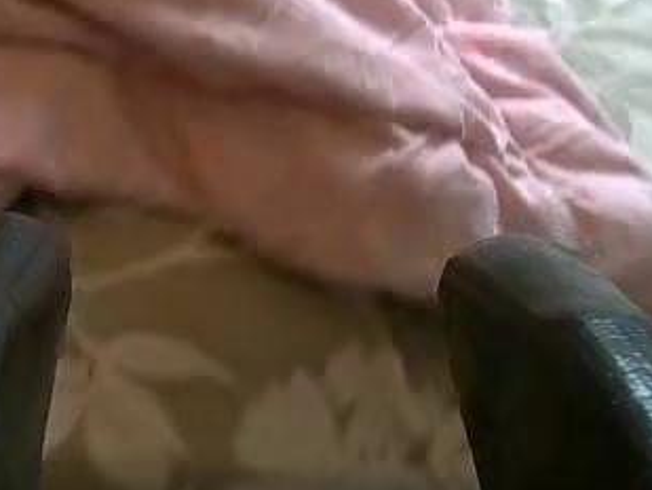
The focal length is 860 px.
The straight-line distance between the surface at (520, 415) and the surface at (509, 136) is 20.7cm.
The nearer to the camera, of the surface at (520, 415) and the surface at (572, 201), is the surface at (520, 415).
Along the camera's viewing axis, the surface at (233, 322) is 26.5cm out.
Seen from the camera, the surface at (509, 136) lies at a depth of 28.1cm.
